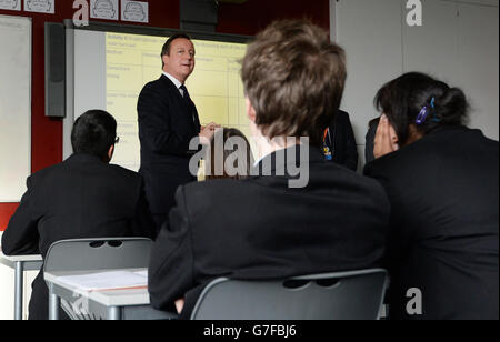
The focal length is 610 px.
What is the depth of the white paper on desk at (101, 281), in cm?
148.8
